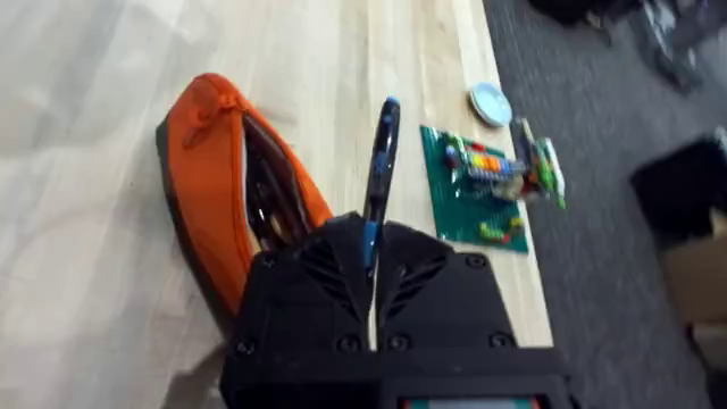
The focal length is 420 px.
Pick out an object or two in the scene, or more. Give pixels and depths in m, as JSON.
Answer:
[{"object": "slim dark pen", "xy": [381, 170], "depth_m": 0.195}]

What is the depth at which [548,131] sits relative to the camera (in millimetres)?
2676

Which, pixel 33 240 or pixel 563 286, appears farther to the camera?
pixel 563 286

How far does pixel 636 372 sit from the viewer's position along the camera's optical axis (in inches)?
82.63

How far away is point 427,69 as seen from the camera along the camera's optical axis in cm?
63.0

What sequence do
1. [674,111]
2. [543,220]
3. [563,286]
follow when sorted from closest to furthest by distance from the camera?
[563,286] < [543,220] < [674,111]

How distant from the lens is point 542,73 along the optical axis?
9.894ft

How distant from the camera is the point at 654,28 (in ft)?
14.765

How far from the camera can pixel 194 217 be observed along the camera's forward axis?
0.304 metres

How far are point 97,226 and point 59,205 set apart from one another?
29 mm

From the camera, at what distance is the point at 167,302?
310 mm

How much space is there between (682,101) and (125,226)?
562.6 centimetres

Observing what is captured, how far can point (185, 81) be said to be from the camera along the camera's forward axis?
1.315 ft

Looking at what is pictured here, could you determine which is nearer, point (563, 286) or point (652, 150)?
point (563, 286)

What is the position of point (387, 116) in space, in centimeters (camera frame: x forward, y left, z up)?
(20.0, -0.9, 3.9)

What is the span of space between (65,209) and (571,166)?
9.152 feet

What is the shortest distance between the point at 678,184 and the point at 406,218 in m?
2.965

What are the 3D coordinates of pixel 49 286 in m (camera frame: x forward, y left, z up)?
(0.277, 0.213, -0.059)
